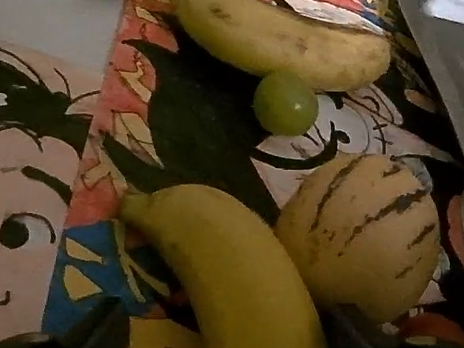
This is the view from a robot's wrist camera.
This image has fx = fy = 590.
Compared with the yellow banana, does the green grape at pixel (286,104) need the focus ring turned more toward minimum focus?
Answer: No.
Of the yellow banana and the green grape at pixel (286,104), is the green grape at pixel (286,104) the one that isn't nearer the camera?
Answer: Yes.
